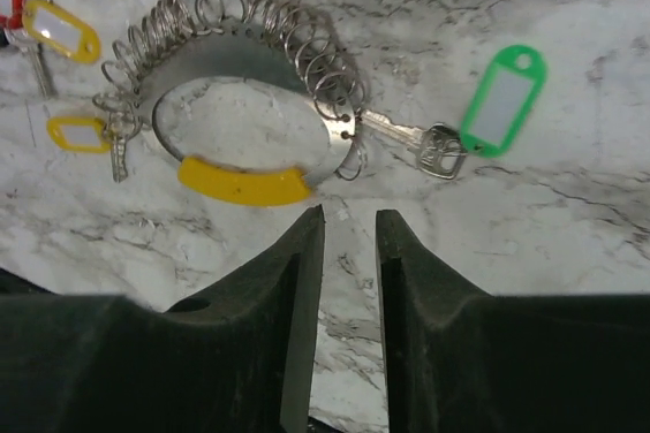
1. On a mirror-reversed display of this view, which side of the yellow tag at (50, 24) would the green tag at (511, 85) show up on, right or left?
left
2. Calling sorted(objects, key=lambda o: o.y) on pixel coordinates with y pointing down, which is last, the yellow handle at (282, 187) or the green tag at (511, 85)?
the yellow handle
3. If you walked around to the far side and faced the camera, would the yellow tag at (50, 24) be on your right or left relative to the yellow handle at (282, 187)?
right
4. Suppose the green tag at (511, 85) stays put and the yellow handle at (282, 187) gets nudged toward it. Seen from the camera, does the yellow handle at (282, 187) slide right or left?
right
